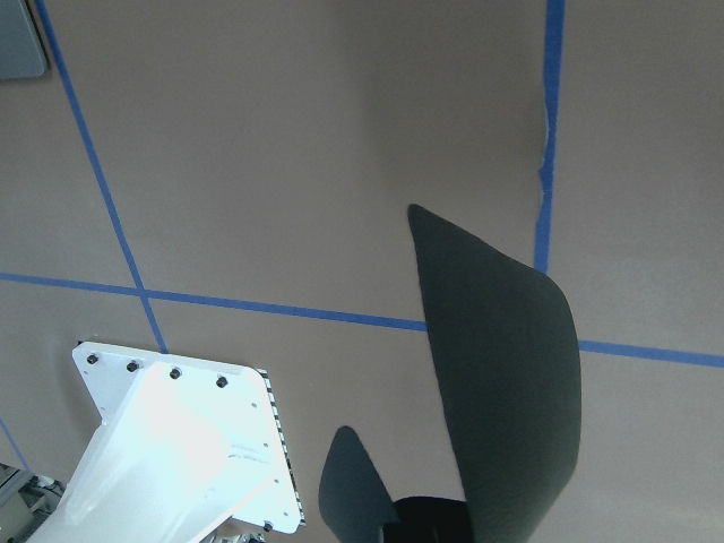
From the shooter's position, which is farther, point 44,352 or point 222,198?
point 44,352

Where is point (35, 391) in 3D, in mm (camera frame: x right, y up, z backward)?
(-450, -169, -717)

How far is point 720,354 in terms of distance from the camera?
1.201 feet

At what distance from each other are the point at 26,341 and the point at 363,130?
0.55 meters

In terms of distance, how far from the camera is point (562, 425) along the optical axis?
0.18m

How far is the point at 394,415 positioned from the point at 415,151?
264mm

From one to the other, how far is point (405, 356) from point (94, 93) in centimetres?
34.8

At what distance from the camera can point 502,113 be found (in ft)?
1.10

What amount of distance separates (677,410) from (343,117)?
1.099ft

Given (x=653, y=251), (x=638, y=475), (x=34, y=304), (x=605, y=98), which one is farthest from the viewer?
(x=34, y=304)

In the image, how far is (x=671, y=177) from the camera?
12.67 inches

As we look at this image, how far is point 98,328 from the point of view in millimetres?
598

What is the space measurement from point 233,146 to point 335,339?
0.19 meters

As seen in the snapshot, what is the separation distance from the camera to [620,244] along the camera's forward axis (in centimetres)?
35.1

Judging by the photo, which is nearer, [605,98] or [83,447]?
[605,98]

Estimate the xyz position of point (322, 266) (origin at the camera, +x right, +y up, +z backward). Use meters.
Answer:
(-0.034, 0.003, -0.445)

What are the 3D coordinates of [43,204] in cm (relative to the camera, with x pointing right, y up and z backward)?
(-32.3, 6.6, -52.8)

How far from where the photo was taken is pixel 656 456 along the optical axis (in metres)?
0.43

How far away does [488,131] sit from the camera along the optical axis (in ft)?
1.13

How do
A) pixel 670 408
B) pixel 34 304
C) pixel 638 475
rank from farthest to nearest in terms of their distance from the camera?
pixel 34 304 > pixel 638 475 > pixel 670 408

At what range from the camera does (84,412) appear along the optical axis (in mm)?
699

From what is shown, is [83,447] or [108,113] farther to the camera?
[83,447]

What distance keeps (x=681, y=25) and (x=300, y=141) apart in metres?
0.25
